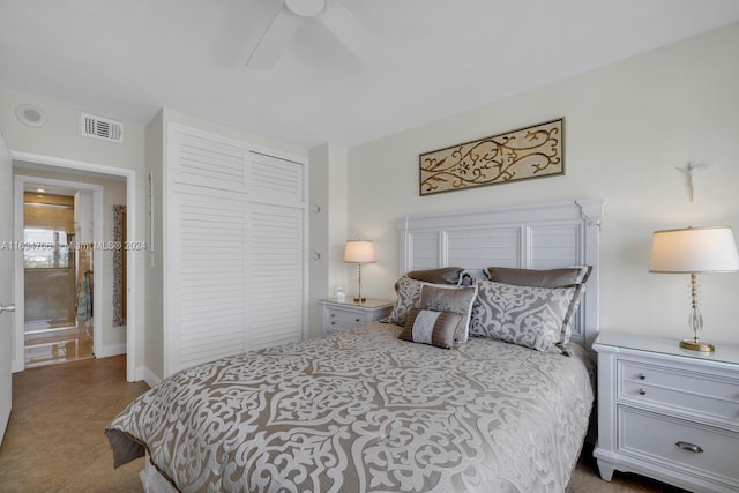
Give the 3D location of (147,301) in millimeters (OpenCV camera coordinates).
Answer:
(-2110, 526, 3182)

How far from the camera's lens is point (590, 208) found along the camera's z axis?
7.06 ft

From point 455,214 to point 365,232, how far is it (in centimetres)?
112

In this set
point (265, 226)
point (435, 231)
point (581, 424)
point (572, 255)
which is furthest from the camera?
point (265, 226)

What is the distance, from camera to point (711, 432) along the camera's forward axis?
5.12 ft

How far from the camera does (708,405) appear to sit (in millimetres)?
1559

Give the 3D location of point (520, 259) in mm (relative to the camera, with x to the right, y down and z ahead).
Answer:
(1107, 93, 2461)

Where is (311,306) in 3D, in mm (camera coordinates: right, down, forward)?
(-675, 695, 3877)

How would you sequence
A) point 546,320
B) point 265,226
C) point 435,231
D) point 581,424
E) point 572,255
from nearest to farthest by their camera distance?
1. point 581,424
2. point 546,320
3. point 572,255
4. point 435,231
5. point 265,226

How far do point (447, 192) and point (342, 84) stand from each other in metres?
1.24

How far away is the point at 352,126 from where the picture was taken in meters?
3.25

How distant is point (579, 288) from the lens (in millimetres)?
2006

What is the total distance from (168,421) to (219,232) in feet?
7.08

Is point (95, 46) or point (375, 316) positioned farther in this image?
point (375, 316)

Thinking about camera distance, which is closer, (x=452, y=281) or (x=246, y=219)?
(x=452, y=281)

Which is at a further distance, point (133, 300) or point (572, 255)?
point (133, 300)

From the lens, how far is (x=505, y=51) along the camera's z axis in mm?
2051

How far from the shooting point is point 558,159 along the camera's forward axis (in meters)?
2.36

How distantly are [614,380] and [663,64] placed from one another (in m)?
1.88

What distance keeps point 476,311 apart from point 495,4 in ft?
5.54

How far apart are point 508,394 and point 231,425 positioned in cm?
99

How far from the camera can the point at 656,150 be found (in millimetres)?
2018

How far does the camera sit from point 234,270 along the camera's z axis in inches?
130
